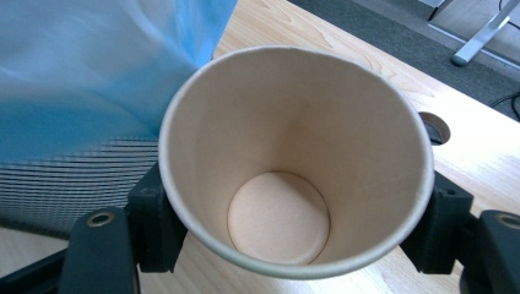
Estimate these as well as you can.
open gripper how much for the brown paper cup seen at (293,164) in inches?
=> about 2.9 in
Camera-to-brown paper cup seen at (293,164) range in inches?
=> about 6.6 in
